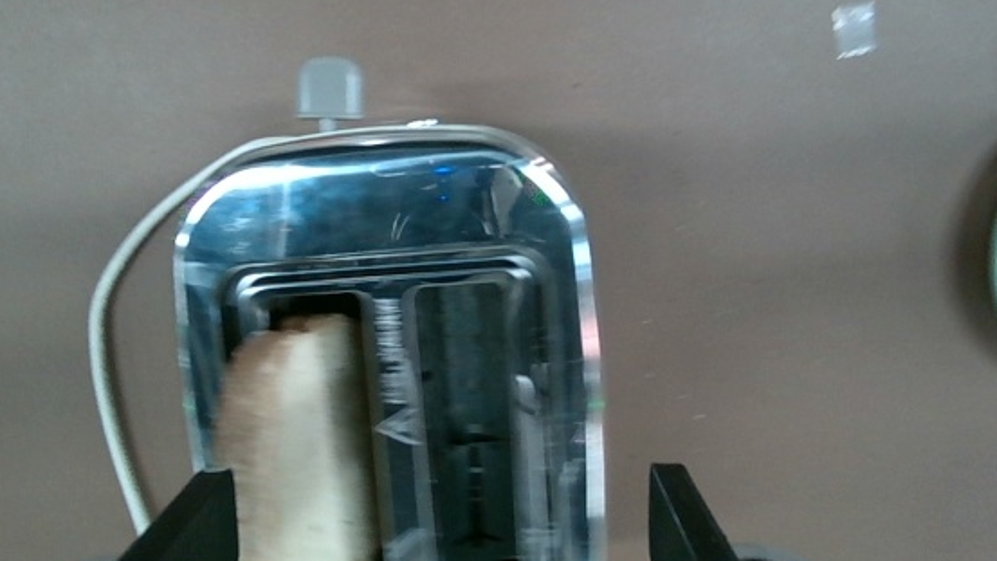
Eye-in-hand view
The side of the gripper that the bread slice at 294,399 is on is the left.
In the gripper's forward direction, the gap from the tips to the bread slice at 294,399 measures 67mm.
